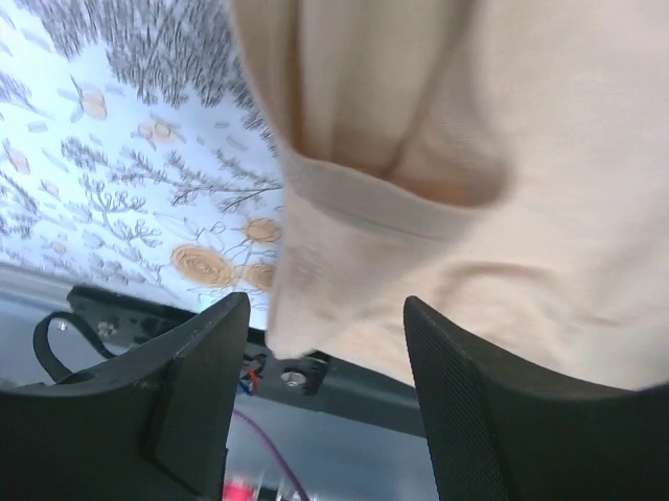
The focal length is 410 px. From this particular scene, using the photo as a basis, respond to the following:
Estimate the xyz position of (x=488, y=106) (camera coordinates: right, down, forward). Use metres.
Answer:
(0.056, -0.051, 0.140)

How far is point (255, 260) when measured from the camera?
0.231 metres

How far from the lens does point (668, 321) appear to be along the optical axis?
0.207 m

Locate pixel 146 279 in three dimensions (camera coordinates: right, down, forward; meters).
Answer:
(-0.117, 0.016, 0.267)

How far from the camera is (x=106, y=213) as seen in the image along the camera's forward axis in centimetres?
22.4

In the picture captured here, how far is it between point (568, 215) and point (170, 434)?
0.541 ft

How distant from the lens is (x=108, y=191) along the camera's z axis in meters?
0.210

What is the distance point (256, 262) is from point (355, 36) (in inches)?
5.33

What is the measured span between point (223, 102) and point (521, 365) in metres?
0.139

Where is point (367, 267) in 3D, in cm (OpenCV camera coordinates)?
(1.7, 0.5, 16.6)

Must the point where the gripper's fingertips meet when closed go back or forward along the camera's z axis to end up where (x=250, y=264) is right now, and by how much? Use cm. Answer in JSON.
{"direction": "forward", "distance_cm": 8.6}

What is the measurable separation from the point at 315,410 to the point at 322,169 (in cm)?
30.3

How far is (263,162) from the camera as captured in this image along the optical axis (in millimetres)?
179

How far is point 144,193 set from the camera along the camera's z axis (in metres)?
0.207

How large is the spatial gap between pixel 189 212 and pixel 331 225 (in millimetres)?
92

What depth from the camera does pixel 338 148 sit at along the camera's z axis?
6.43 inches

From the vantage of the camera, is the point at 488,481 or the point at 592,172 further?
the point at 592,172

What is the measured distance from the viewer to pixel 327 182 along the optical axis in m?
0.142

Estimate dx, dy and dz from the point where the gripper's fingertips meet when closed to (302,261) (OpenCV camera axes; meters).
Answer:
(-0.009, -0.015, 0.027)

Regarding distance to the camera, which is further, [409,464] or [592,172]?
[409,464]

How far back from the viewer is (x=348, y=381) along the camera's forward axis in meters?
0.326

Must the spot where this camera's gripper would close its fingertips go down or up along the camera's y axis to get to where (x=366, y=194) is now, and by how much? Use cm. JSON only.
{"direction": "up", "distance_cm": 3.9}

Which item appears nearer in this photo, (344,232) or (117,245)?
(344,232)

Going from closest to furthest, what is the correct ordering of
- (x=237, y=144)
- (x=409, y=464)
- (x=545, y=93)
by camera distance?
(x=545, y=93) → (x=237, y=144) → (x=409, y=464)

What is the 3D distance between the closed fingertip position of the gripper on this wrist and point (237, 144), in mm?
79

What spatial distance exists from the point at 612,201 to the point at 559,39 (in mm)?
71

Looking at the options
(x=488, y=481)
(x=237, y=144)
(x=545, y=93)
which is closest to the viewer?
(x=488, y=481)
